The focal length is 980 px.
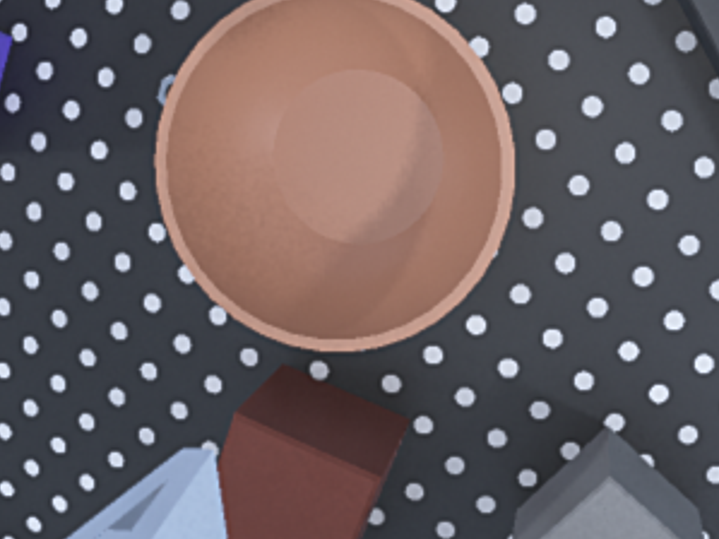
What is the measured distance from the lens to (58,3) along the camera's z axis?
28.1 centimetres

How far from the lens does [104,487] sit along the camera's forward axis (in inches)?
12.23

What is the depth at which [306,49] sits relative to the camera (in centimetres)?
25.6

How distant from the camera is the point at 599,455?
0.827 ft

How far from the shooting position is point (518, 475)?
0.910ft

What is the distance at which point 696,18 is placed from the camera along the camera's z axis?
22.3cm
